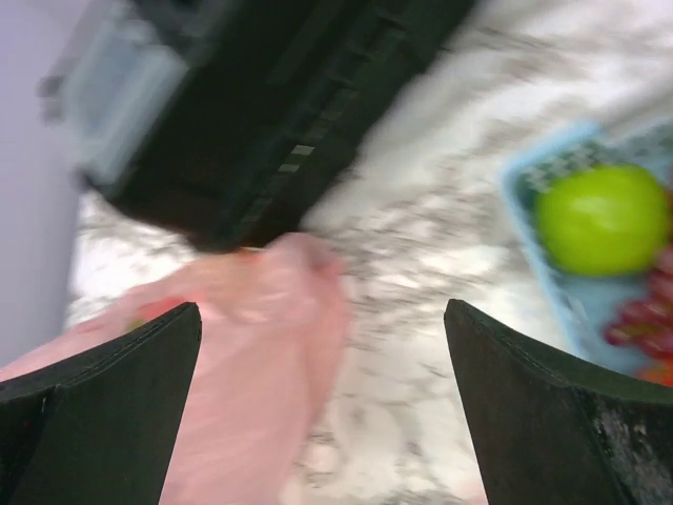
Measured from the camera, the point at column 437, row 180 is 15.1 in away.
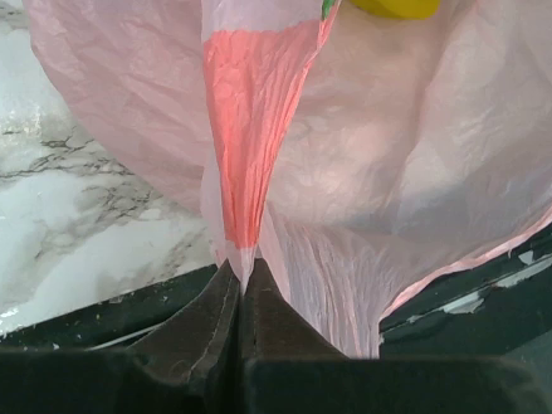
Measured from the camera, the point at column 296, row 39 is 5.5 in away.
